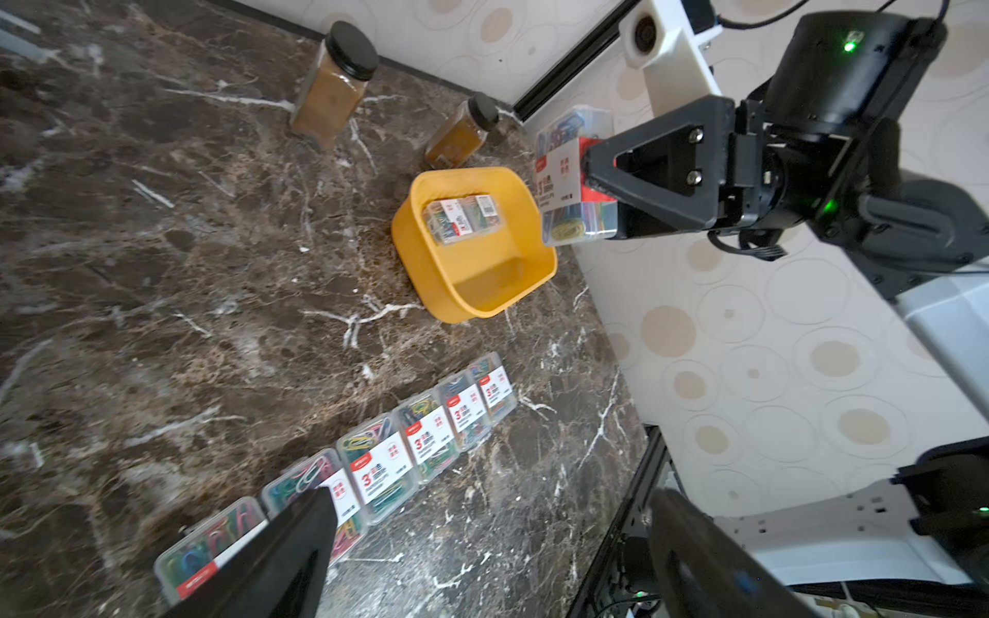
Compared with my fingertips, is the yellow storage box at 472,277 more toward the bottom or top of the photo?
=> top
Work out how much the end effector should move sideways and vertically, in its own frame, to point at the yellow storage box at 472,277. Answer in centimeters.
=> left 2.5 cm, then down 9.0 cm
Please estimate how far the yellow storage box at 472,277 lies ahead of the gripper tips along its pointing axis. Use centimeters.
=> 37.7 cm
